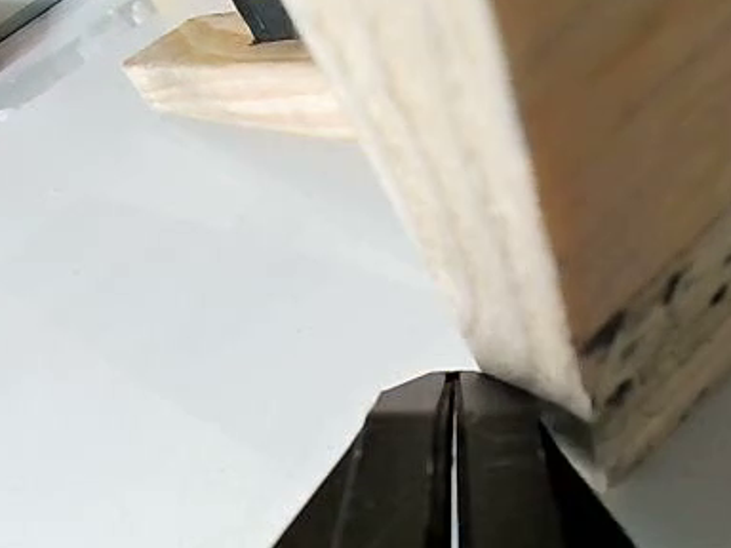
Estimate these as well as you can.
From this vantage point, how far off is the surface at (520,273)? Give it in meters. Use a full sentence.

Seen from the camera, the surface at (520,273) lies at a depth of 0.063m.

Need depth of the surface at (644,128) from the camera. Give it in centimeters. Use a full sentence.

Relative to the camera, the surface at (644,128) sits at a depth of 5.9cm.

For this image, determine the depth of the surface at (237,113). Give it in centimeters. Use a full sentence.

The estimated depth of the surface at (237,113) from the camera is 21.4cm.

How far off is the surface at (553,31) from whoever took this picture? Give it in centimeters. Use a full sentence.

In this image, the depth of the surface at (553,31) is roughly 5.0cm.

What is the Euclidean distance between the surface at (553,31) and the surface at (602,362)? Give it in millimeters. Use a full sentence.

A string stretched from the surface at (553,31) to the surface at (602,362) would measure 38mm.

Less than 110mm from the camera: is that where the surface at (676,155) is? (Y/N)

Y

